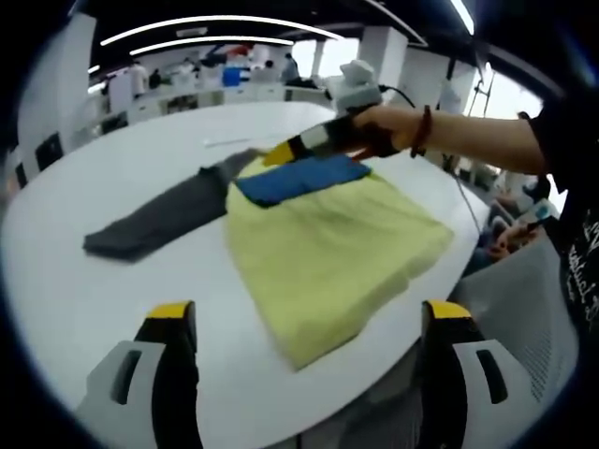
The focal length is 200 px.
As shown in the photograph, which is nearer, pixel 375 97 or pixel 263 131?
pixel 375 97

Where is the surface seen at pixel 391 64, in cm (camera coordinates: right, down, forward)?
(181.1, -336.0, 299.1)

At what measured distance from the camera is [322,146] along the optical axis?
0.753 feet

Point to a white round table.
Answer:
(94, 290)

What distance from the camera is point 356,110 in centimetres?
21.3

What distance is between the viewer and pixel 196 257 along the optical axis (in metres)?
0.208

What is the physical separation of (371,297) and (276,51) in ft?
22.002

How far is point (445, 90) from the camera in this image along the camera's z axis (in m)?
0.614

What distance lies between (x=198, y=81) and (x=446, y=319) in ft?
8.543

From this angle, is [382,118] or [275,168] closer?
[382,118]

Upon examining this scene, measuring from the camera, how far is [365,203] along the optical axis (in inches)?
13.44

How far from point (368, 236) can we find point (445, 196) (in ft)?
1.110

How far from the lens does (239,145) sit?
465mm

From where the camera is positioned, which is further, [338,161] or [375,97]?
[338,161]

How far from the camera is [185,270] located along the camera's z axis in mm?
192

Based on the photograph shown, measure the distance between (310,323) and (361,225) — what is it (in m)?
0.170

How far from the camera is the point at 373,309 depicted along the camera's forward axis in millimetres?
193

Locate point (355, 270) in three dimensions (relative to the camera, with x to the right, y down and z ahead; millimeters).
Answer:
(57, 60, 228)
